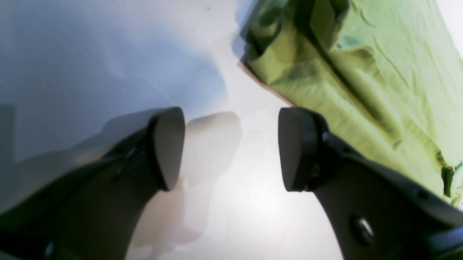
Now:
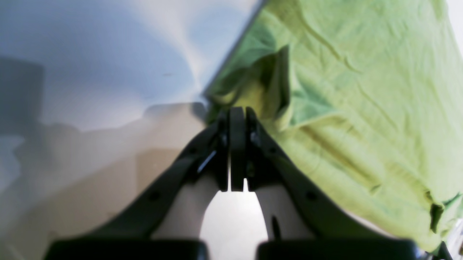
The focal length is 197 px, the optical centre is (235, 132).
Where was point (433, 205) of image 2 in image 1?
[443, 168]
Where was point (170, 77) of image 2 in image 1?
[209, 11]
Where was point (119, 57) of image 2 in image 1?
out of view
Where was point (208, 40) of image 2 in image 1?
out of view
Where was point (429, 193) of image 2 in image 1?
[439, 153]
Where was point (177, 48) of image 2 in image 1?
out of view
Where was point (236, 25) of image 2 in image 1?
out of view
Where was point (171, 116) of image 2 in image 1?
[212, 52]
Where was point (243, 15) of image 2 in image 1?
out of view
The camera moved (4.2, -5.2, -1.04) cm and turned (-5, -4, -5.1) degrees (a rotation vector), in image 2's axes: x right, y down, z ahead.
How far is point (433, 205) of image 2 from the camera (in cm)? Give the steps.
Match in image 1: (443, 168)
Lens distortion: too large to triangulate
Estimated depth: about 29.8 cm
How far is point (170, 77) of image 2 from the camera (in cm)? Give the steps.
Match in image 1: (209, 11)
Lens distortion: small
Corrected for the turn = (209, 11) rotated by (5, 4, 5.1) degrees = (234, -15)
Shift in y = -15 - 77 = -92 px
Pixels from centre = -15 - 132 = -147 px
Depth = (focal length * move down - pixels from centre * move ahead) / shift = (197 * (-5.2) - (-147) * (-1.04)) / (-92) = (-1024.4 - 152.88) / (-92) = -1177.28 / (-92) = 12.8 cm
